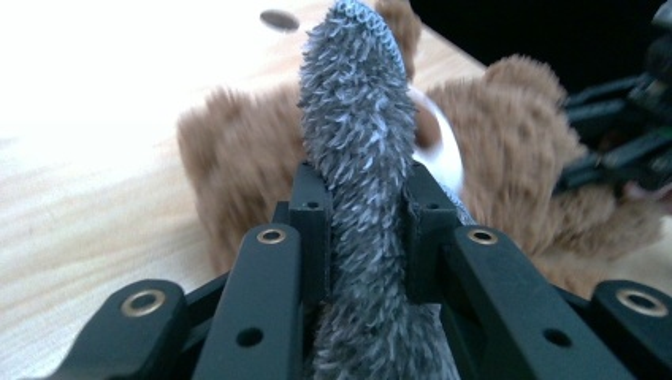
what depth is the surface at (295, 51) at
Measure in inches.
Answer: approx. 15.4 inches
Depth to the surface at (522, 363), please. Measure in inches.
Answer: approx. 1.8 inches
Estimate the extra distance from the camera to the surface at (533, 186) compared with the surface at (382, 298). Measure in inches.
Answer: approx. 4.4 inches
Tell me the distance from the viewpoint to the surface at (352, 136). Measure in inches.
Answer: approx. 3.7 inches
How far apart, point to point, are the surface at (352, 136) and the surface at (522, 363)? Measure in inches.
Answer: approx. 2.6 inches
